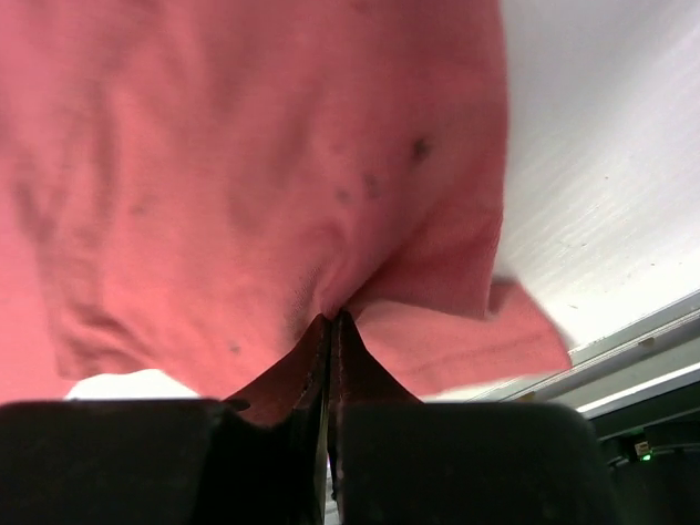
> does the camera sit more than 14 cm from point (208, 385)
yep
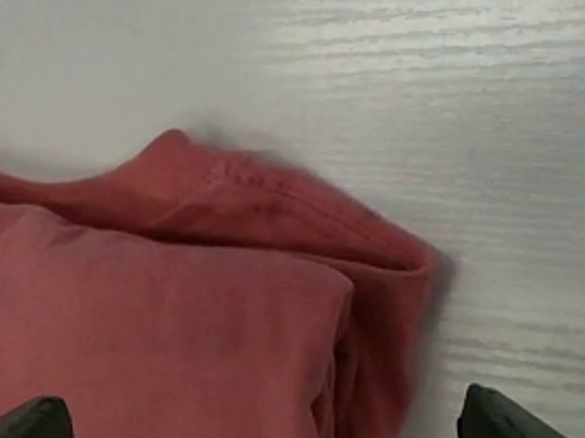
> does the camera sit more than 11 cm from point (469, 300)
yep
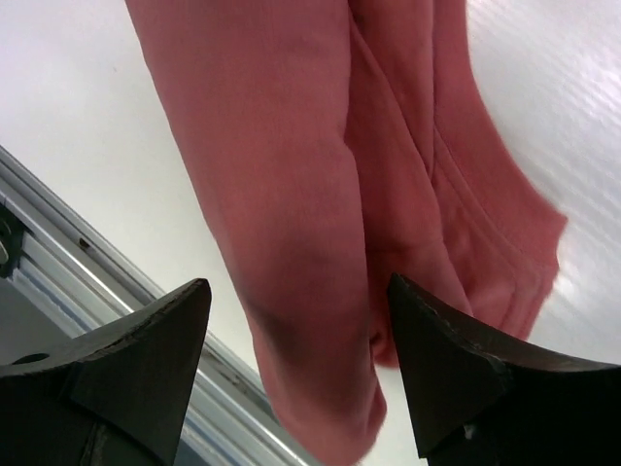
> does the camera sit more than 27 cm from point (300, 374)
nope
